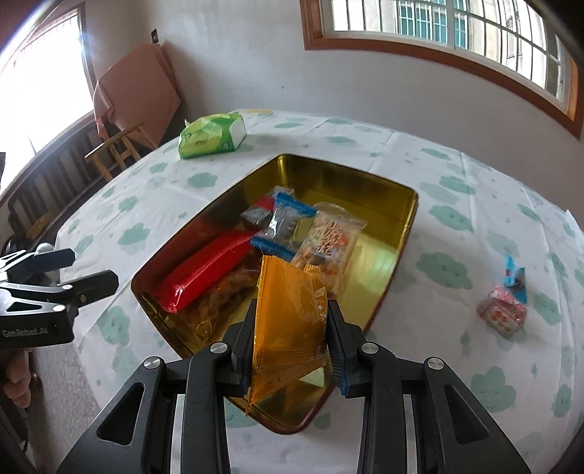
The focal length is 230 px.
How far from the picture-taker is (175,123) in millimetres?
2036

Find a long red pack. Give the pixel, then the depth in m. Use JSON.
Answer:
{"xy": [208, 270], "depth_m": 0.172}

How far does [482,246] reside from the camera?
203 millimetres

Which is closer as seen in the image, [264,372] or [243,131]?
[264,372]

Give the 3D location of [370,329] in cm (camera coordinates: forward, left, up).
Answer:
(16.5, -6.3, -6.6)

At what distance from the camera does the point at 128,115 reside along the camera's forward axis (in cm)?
136.7

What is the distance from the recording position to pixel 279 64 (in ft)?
3.401

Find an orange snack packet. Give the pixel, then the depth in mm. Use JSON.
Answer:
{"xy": [288, 321], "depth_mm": 87}

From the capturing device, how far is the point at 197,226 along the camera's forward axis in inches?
8.03

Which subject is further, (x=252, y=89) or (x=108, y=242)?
(x=252, y=89)

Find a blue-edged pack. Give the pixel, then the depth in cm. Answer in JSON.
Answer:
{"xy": [283, 224], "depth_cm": 19.8}

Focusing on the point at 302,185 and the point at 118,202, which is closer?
the point at 302,185

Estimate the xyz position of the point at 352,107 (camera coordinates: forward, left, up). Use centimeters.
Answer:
(100.9, -32.2, 74.8)

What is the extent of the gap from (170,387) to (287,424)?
102mm

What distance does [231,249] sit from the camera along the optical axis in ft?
0.615

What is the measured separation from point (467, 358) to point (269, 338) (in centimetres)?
17.6

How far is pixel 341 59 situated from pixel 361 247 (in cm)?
116.5

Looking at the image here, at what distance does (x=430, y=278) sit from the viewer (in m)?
0.188

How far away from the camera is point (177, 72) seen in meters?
1.490

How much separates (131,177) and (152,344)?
44.6cm
